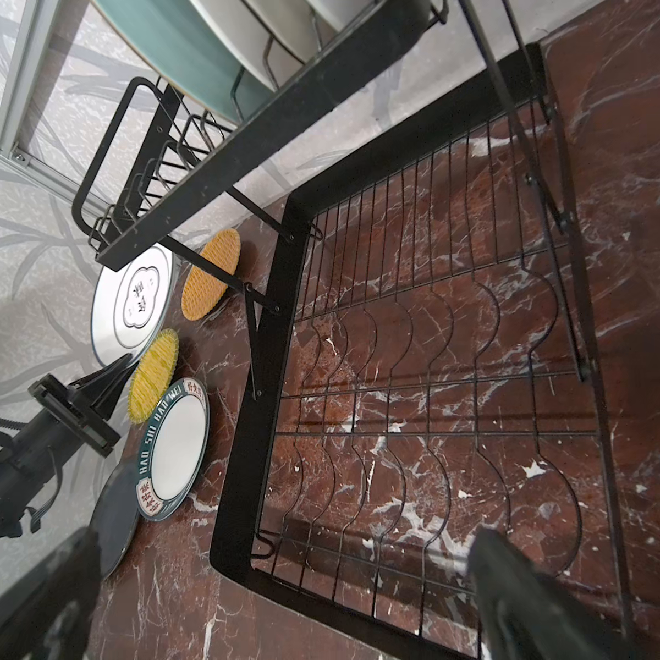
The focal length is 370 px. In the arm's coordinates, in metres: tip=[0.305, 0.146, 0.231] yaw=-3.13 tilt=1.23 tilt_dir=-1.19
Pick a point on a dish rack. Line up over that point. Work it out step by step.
Dish rack: pixel (424, 422)
Going straight down, the gripper lands at: (548, 584)
Gap right in the picture: about -0.055 m
Gap up in the picture: about 0.110 m
Picture right, in the arm's axes = (cos(yaw), sin(yaw)) = (cos(-3.13), sin(-3.13)) = (-1.000, -0.012)
Picture up, in the arm's axes = (-sin(yaw), cos(yaw)) = (0.012, -1.000)
Move = gap right * picture right + gap up * picture up = -0.055 * (-1.000, -0.012) + 0.110 * (0.012, -1.000) = (0.056, -0.109) m
Goal = tip + move = (0.305, 0.146) + (0.056, -0.109) = (0.361, 0.037) m
Distance to move = sqrt(0.056^2 + (-0.109)^2) = 0.123 m
Lined up already (within 0.02 m)? 0.123 >= 0.02, so no
